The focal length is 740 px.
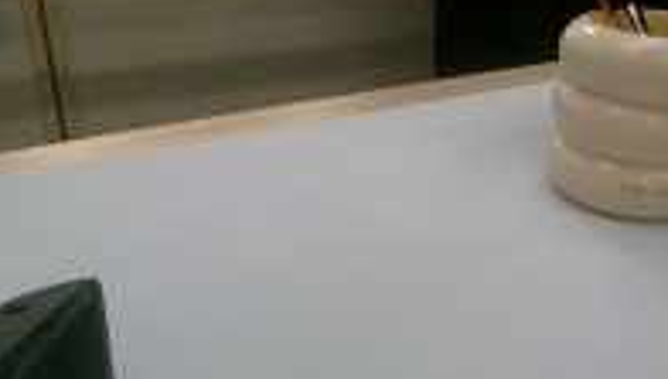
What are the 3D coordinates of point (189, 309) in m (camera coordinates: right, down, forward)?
(-0.061, 0.051, 0.319)

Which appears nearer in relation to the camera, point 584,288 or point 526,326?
point 526,326

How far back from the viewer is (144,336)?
0.988 feet

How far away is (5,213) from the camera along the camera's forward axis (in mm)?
401

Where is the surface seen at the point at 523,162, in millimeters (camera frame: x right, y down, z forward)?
(124, -17, 479)

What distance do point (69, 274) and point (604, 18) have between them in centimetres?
31.5

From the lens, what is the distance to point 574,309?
0.318m

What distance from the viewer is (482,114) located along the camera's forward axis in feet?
1.855

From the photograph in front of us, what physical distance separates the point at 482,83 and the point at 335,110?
0.155 metres

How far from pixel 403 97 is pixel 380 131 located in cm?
14.6

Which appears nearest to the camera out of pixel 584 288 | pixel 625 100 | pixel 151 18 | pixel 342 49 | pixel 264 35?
pixel 584 288

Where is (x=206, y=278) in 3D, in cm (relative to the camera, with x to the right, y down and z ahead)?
(-5.8, 4.1, 34.3)

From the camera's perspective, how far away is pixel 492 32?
1552 mm

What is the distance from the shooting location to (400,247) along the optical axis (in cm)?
37.1

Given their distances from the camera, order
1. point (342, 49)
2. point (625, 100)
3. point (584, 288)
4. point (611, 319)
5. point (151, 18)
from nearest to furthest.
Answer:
point (611, 319)
point (584, 288)
point (625, 100)
point (151, 18)
point (342, 49)

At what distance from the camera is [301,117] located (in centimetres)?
60.8

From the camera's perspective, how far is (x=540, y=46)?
1605mm

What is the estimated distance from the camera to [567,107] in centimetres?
40.7

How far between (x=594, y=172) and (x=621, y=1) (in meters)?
0.099

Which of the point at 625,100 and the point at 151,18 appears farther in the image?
the point at 151,18

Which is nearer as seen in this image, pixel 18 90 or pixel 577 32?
pixel 577 32

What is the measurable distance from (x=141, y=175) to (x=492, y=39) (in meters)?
1.233

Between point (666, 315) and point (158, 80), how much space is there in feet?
4.785
